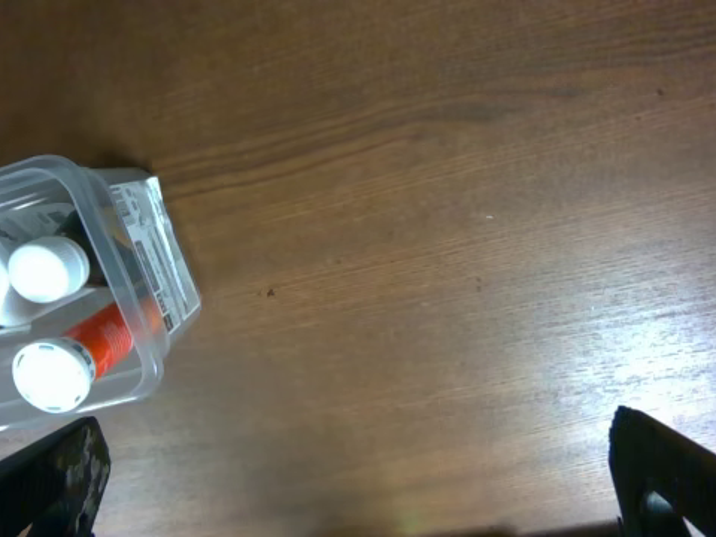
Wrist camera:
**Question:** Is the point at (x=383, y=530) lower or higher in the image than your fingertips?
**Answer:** Lower

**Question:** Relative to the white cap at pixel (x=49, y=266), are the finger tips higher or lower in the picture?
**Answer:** Lower

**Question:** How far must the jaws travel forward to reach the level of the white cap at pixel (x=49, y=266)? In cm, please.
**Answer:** 12.9 cm

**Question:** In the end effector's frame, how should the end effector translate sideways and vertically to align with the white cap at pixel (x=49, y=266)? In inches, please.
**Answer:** Left by 5.3 in and down by 0.8 in

